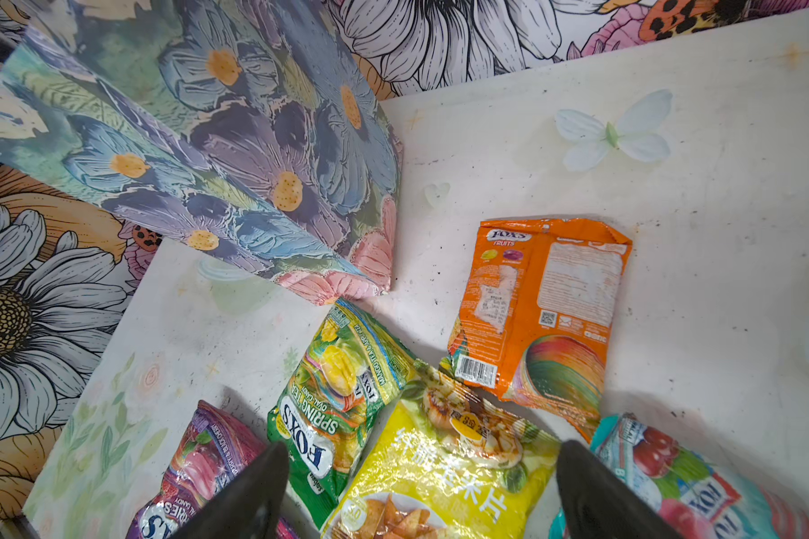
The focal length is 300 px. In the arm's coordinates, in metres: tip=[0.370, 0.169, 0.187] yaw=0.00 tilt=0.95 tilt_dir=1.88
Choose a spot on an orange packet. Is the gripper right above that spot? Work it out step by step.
Orange packet: pixel (531, 332)
Spot straight below the gripper: (508, 440)
Offset right in the picture: about 0.027 m
Offset up in the picture: about 0.071 m
Picture right, in the arm's axes = (cos(yaw), sin(yaw)) = (cos(0.00), sin(0.00)) = (1.000, 0.000)
Picture up, in the arm's axes = (-sin(yaw), cos(yaw)) = (0.000, 1.000)
Move = offset right * picture right + offset up * picture up = 0.027 * (1.000, 0.000) + 0.071 * (0.000, 1.000) = (0.027, 0.071) m
Goal = tip + move = (0.370, 0.169) + (0.027, 0.071) = (0.397, 0.240) m
Length of the move = sqrt(0.027^2 + 0.071^2) = 0.076 m
Lined up (within 0.02 m)? 0.076 >= 0.02, so no
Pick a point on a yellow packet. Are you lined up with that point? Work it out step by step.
Yellow packet: pixel (456, 470)
Spot straight below the gripper: (508, 440)
Offset right in the picture: about -0.038 m
Offset up in the picture: about -0.020 m
Picture right, in the arm's axes = (cos(yaw), sin(yaw)) = (cos(0.00), sin(0.00)) = (1.000, 0.000)
Picture up, in the arm's axes = (-sin(yaw), cos(yaw)) = (0.000, 1.000)
Move = offset right * picture right + offset up * picture up = -0.038 * (1.000, 0.000) + (-0.020) * (0.000, 1.000) = (-0.038, -0.020) m
Goal = tip + move = (0.370, 0.169) + (-0.038, -0.020) = (0.332, 0.149) m
Length of the move = sqrt((-0.038)^2 + (-0.020)^2) = 0.043 m
Lined up (within 0.02 m)? 0.043 >= 0.02, so no
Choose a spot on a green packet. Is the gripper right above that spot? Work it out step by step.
Green packet: pixel (352, 375)
Spot straight below the gripper: (508, 440)
Offset right in the picture: about -0.137 m
Offset up in the picture: about 0.049 m
Picture right, in the arm's axes = (cos(yaw), sin(yaw)) = (cos(0.00), sin(0.00)) = (1.000, 0.000)
Picture up, in the arm's axes = (-sin(yaw), cos(yaw)) = (0.000, 1.000)
Move = offset right * picture right + offset up * picture up = -0.137 * (1.000, 0.000) + 0.049 * (0.000, 1.000) = (-0.137, 0.049) m
Goal = tip + move = (0.370, 0.169) + (-0.137, 0.049) = (0.233, 0.218) m
Length of the move = sqrt((-0.137)^2 + 0.049^2) = 0.145 m
Lined up (within 0.02 m)? 0.145 >= 0.02, so no
